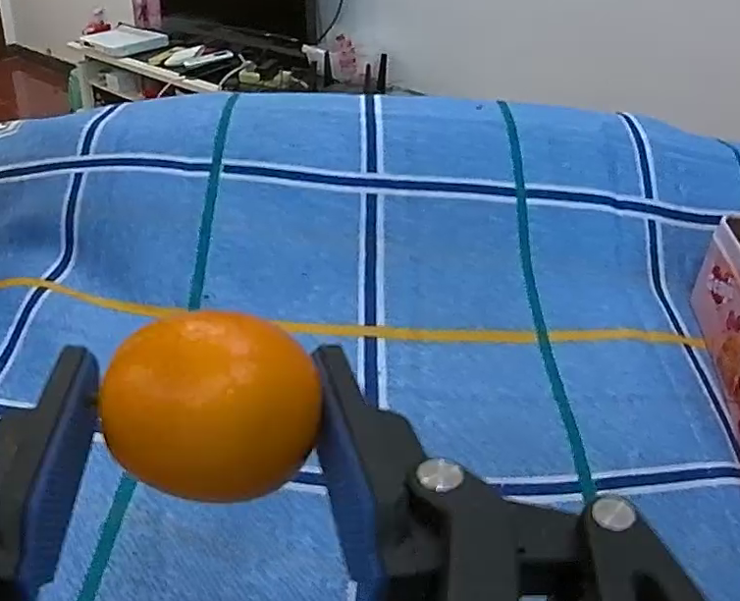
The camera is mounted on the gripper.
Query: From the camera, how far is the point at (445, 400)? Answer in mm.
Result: 235 mm
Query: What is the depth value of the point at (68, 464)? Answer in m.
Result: 0.087 m
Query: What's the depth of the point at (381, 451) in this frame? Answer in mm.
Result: 94 mm
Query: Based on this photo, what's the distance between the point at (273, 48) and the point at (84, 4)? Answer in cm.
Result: 166.2 cm
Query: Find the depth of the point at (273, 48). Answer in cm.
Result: 161.4 cm
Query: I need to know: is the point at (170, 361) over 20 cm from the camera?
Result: nope
